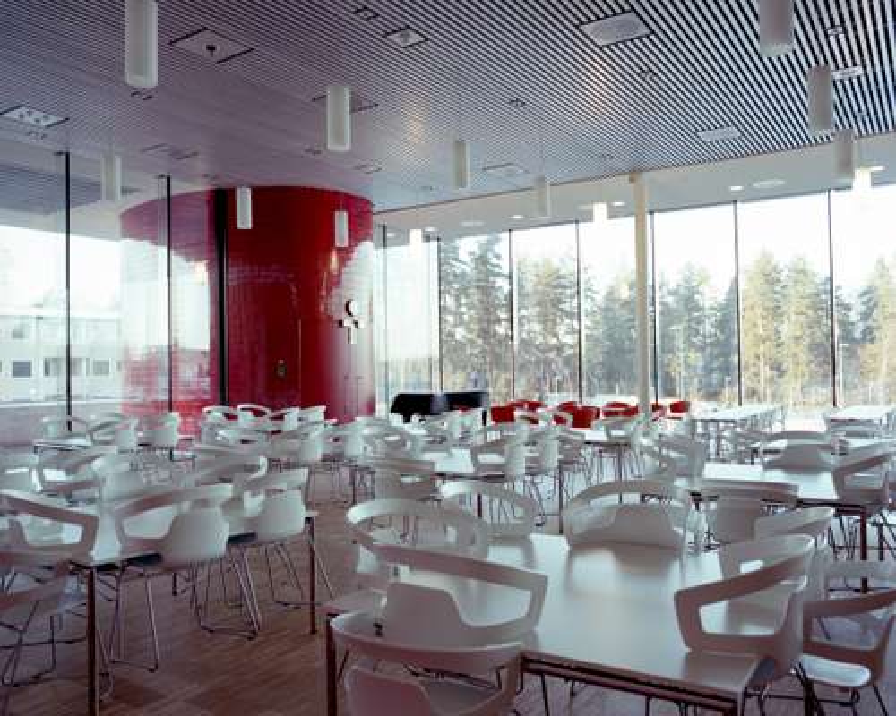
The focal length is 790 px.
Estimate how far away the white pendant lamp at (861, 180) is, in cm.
816.8
